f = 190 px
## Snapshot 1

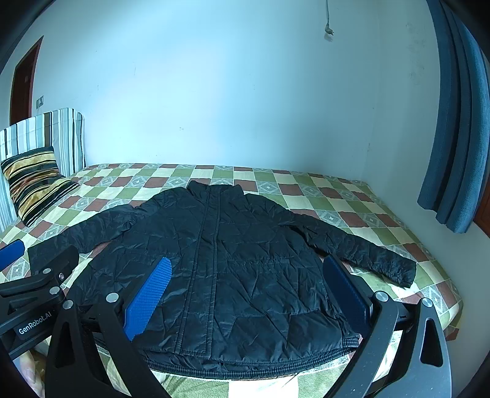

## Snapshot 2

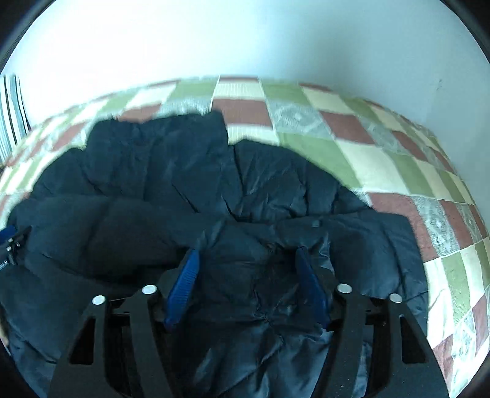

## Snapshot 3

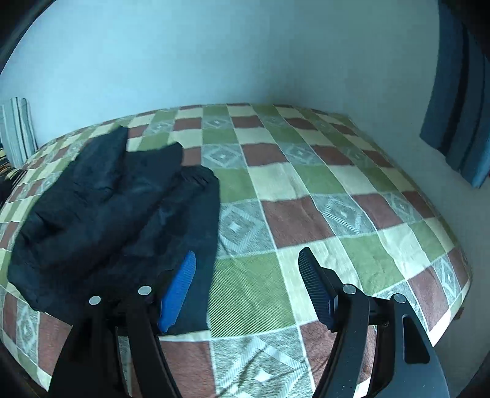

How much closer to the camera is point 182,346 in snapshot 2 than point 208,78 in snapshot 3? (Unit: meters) 0.571 m
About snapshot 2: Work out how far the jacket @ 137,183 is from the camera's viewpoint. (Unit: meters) About 0.152 m
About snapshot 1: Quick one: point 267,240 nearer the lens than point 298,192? Yes
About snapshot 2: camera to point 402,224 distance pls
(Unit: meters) About 0.129 m
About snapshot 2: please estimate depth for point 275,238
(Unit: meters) About 0.121 m
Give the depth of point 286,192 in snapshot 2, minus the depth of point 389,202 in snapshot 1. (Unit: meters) -0.633 m
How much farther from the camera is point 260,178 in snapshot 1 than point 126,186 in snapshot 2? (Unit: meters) 0.720 m
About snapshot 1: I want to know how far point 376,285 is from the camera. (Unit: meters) About 0.355 m
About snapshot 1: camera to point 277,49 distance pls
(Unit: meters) About 0.708 m
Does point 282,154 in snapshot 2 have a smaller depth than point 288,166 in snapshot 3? Yes
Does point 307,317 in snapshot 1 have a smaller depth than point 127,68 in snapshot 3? Yes
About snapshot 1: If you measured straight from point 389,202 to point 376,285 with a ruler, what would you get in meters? About 0.640 m
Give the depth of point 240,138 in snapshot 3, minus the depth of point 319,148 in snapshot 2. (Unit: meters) 0.260 m
